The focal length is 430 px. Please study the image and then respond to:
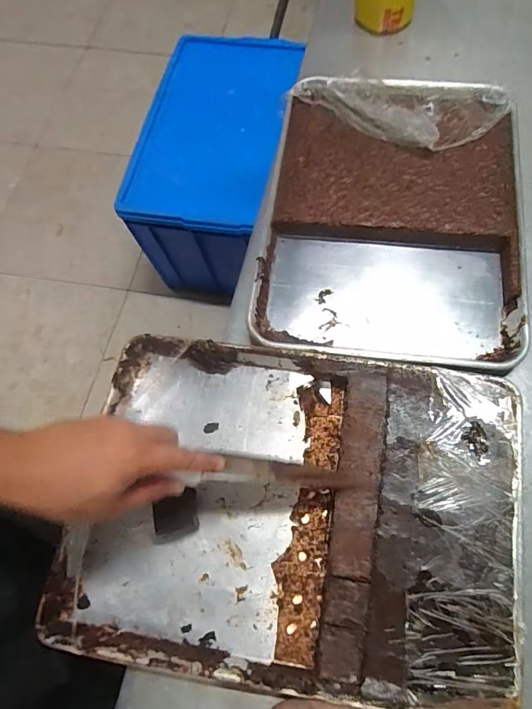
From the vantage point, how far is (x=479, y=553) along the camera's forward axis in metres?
0.367

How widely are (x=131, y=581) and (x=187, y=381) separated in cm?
22.0

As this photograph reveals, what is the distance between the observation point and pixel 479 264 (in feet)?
1.742

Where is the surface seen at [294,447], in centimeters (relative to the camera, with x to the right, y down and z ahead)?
(3.5, 10.7, 47.1)

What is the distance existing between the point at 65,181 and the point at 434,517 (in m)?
1.846

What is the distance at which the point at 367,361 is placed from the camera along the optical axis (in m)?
0.470

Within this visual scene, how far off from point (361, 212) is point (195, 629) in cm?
51.6

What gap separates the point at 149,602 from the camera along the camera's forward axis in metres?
0.427

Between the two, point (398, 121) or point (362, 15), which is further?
point (362, 15)

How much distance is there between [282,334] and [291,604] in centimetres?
28.9

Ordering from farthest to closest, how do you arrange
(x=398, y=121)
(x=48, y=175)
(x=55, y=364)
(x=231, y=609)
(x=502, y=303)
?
(x=48, y=175) > (x=55, y=364) > (x=398, y=121) > (x=502, y=303) > (x=231, y=609)

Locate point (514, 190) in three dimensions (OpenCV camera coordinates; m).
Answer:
(0.326, -0.212, 0.537)

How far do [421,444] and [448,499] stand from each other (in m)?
0.060

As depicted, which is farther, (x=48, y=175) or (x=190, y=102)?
(x=48, y=175)

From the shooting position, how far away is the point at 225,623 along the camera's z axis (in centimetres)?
40.7

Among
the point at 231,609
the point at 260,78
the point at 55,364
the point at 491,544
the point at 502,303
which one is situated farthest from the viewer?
the point at 55,364

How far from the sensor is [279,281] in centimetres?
56.5

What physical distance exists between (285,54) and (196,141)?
354mm

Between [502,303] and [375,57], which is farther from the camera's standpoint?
[375,57]

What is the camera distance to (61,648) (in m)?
0.399

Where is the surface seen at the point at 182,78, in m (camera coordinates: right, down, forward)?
(-0.229, -0.801, 1.373)

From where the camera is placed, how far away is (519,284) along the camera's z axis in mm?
484

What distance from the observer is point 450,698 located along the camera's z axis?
32.6 centimetres
